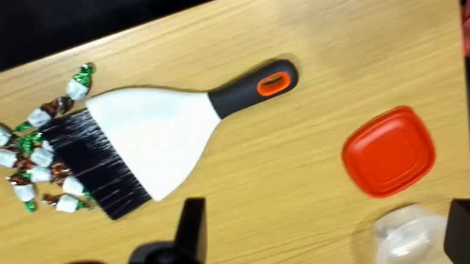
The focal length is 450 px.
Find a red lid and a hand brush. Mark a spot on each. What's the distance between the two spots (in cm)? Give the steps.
Red lid: at (388, 155), depth ≈ 58.4 cm
Hand brush: at (129, 144), depth ≈ 50.9 cm
Gap across the image ≈ 32.0 cm
Depth gap = 58.4 − 50.9 = 7.5 cm
Total distance = √(gap across the image² + depth gap²) = √(32.0² + 7.5²) = 32.9 cm
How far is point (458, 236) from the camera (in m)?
0.15
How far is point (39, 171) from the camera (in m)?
0.53
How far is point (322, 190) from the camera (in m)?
0.60
